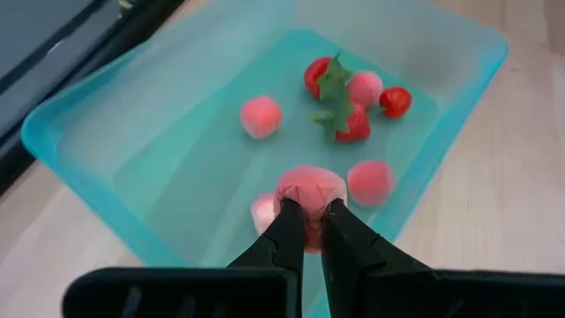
Q: If the red strawberry at (357, 119) were nudged slightly to the right from the camera's view, would the red strawberry at (357, 119) and the pink berry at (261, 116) end up further apart or closer together?
A: Further apart
Q: With pixel x growing to the right, is the x of the pink berry minus the x of the red strawberry at (357, 119) positive or negative?
A: Negative
